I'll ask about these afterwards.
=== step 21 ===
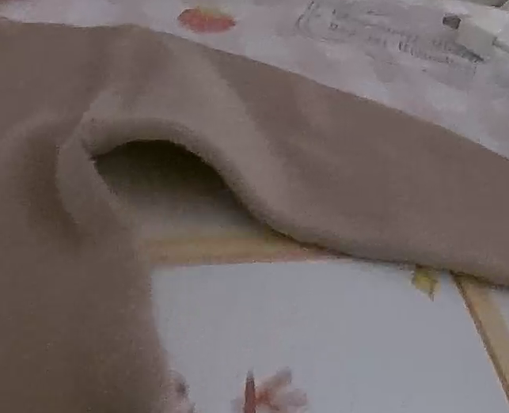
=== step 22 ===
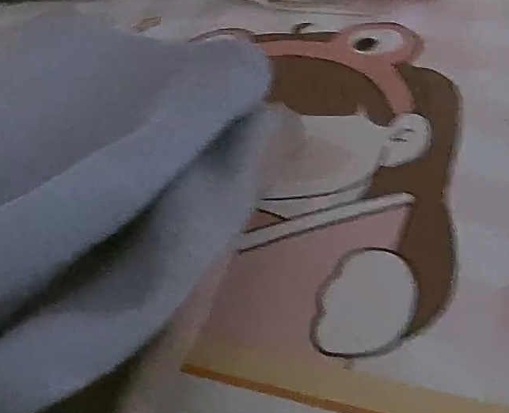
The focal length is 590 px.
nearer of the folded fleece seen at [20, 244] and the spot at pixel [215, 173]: the folded fleece seen at [20, 244]
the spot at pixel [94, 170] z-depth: 154 mm
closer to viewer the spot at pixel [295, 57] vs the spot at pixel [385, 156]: the spot at pixel [385, 156]
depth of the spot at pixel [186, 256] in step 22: 164 mm
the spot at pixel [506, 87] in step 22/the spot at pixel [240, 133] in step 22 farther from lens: the spot at pixel [506, 87] in step 22
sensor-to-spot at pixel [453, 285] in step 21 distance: 235 mm
